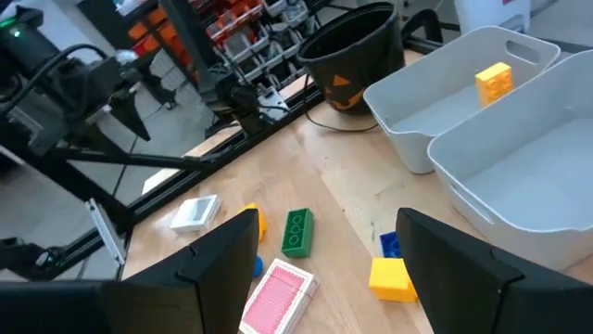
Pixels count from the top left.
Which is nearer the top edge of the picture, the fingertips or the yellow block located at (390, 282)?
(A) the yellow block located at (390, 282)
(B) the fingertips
(B) the fingertips
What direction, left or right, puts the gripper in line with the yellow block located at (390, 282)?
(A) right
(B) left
(A) right
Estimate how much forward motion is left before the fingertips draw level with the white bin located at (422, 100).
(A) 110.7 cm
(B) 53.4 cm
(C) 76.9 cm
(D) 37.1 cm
(D) 37.1 cm
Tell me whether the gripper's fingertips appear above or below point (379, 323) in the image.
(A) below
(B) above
(B) above
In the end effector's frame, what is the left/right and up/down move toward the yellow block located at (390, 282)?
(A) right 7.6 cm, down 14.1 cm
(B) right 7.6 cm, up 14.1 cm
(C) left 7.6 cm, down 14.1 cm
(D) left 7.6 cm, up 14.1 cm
(A) right 7.6 cm, down 14.1 cm
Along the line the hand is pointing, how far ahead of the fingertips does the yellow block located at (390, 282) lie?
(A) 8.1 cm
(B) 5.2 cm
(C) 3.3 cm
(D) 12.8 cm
(D) 12.8 cm
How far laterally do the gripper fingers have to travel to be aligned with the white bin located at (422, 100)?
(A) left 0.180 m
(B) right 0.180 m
(B) right 0.180 m
